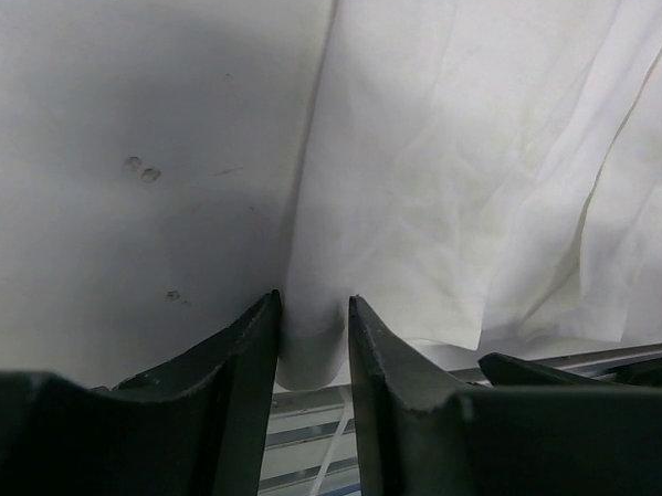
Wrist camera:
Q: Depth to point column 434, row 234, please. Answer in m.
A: 0.167 metres.
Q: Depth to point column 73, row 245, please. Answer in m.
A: 0.112 metres.
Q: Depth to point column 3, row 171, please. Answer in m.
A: 0.097 metres.
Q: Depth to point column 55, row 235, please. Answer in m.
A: 0.108 metres.
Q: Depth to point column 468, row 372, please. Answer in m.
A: 0.245 metres.
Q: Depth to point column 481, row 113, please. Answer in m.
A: 0.152 metres.
